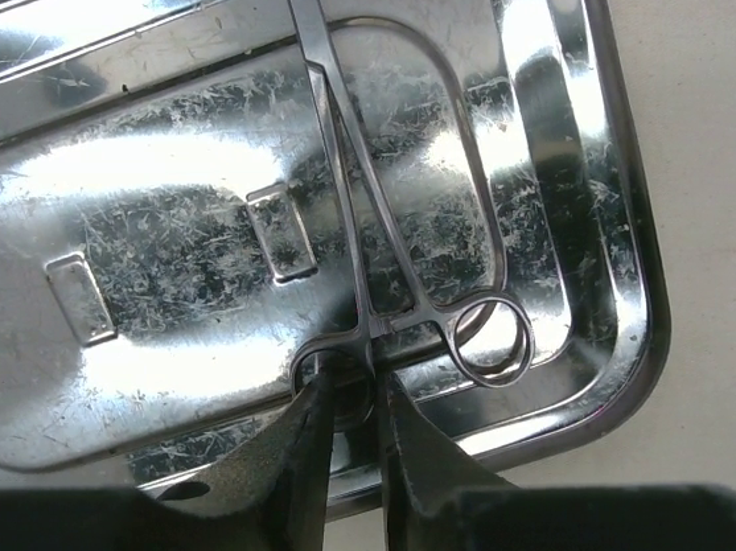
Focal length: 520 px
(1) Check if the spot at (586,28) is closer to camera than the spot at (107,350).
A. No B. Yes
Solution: B
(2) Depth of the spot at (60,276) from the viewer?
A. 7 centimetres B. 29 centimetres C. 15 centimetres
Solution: C
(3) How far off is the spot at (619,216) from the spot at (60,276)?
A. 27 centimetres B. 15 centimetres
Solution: B
